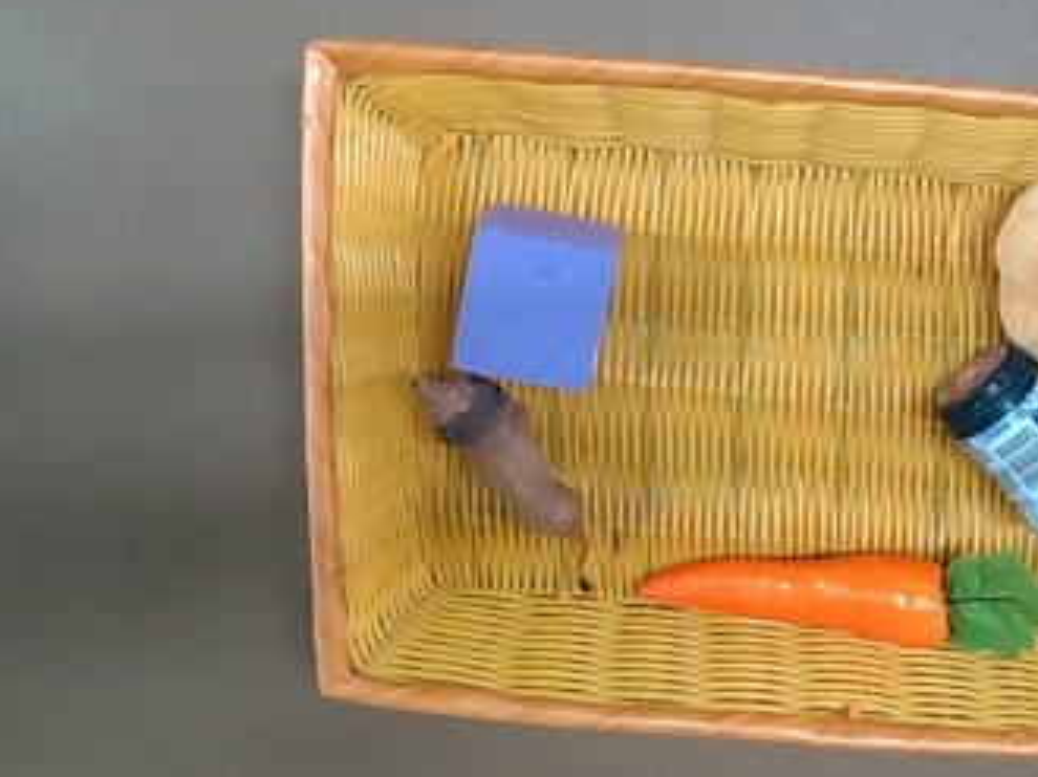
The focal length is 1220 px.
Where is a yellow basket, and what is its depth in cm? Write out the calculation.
Location: (806, 218)
Endpoints: (741, 735), (789, 73)
Size in the image = √((789 − 741)² + (735 − 73)²) = 664 px
Actual size ≈ 28.5 cm
Depth = focal length × actual size / size in the image = 1220 × 28.5 / 664 = 52.4 cm
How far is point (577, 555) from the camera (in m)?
0.583
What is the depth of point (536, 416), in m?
0.573
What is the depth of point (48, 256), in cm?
57.1
